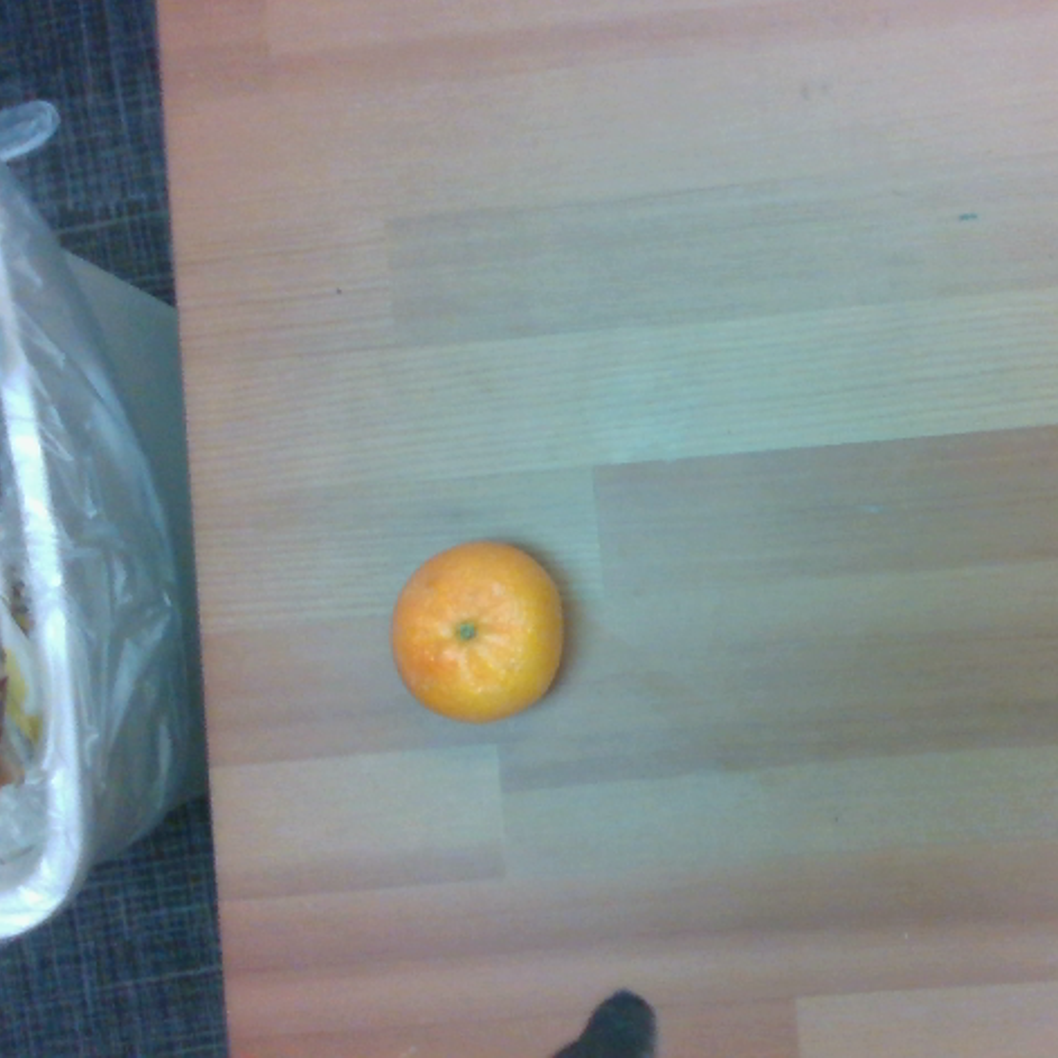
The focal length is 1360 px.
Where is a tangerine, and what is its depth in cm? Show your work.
Position in the image: (479, 609)
Edge pixels: (477, 542), (477, 722)
Size in pixels = 722 − 542 = 180 px
True size ≈ 5.5 cm
Distance = focal length × true size / size in pixels = 1360 × 5.5 / 180 = 41.6 cm
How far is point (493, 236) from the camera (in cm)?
45.0
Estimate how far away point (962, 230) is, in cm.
44.9
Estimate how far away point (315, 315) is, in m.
0.450
